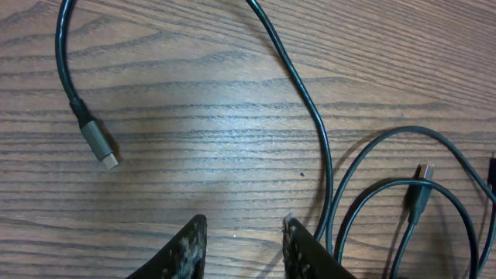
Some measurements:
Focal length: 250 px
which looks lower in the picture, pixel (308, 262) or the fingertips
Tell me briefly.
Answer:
In the picture, pixel (308, 262) appears lower than the fingertips.
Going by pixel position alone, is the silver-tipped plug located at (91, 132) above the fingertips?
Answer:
Yes.
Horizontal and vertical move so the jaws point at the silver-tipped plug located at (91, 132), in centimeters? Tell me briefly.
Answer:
8.6 cm left and 1.5 cm up.
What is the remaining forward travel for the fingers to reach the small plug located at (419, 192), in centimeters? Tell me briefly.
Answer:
Still 9.2 cm.
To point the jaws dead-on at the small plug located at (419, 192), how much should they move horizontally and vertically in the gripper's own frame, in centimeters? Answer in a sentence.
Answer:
The gripper should go 13.9 cm right and 5.5 cm down.
